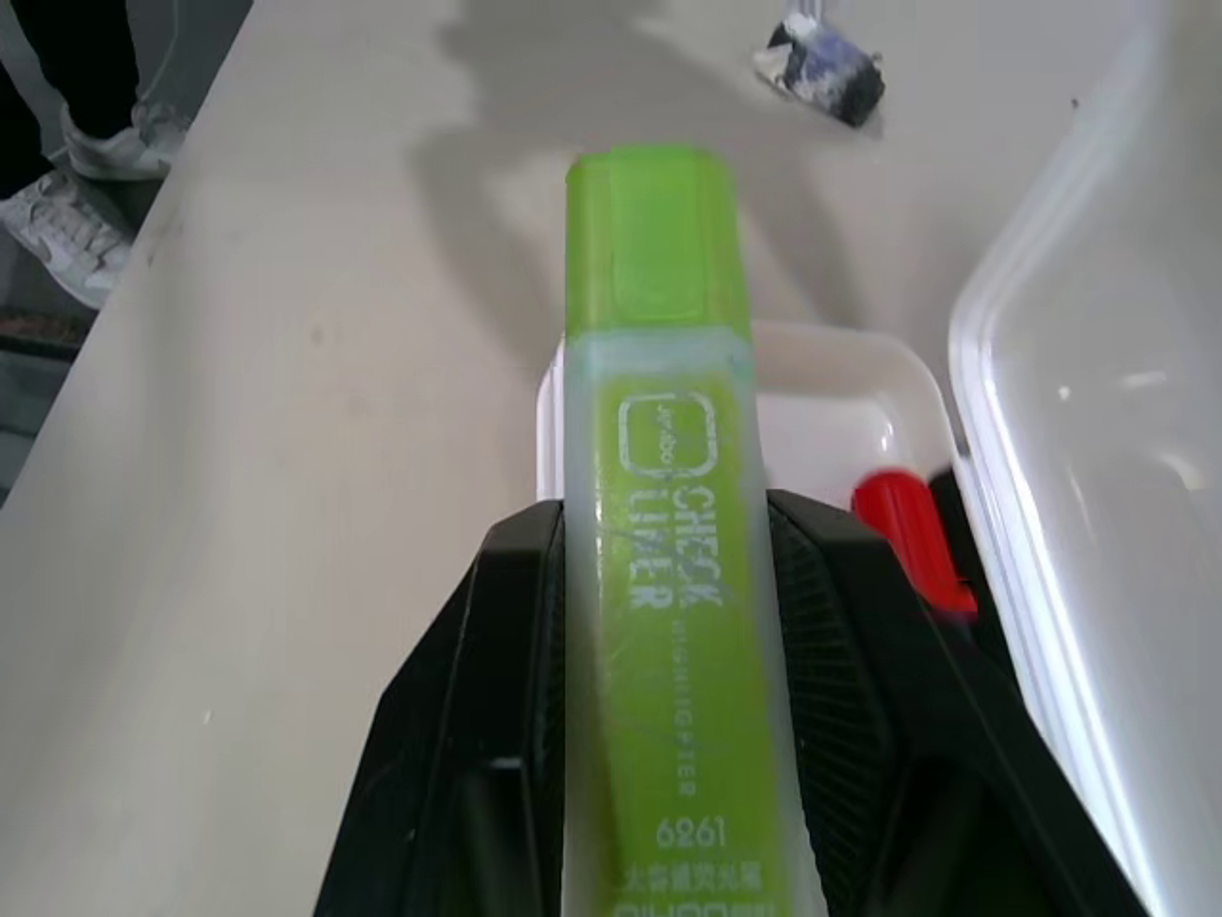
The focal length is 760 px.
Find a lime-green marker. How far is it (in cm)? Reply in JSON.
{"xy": [680, 797], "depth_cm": 7.4}
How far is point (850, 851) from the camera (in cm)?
6.3
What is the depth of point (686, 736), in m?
0.076
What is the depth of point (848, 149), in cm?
24.2
